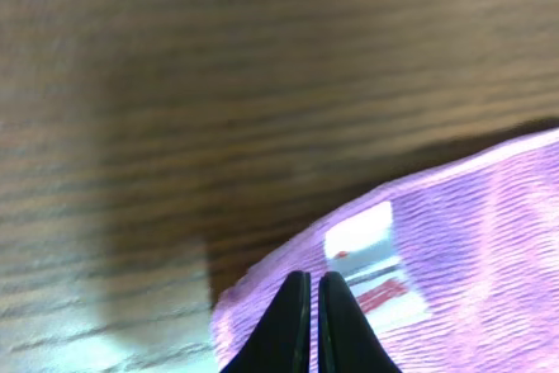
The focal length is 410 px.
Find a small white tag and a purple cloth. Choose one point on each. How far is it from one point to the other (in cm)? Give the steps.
Small white tag: at (358, 245), depth ≈ 12.3 cm
Purple cloth: at (555, 245), depth ≈ 14.2 cm
Offset in the image plane ≈ 7.1 cm
Depth offset = 14.2 − 12.3 = 1.9 cm
Total distance = √(offset in the image plane² + depth offset²) = √(7.1² + 1.9²) = 7.3 cm
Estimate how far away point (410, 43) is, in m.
0.133
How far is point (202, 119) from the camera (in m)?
0.115
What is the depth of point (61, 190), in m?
0.106
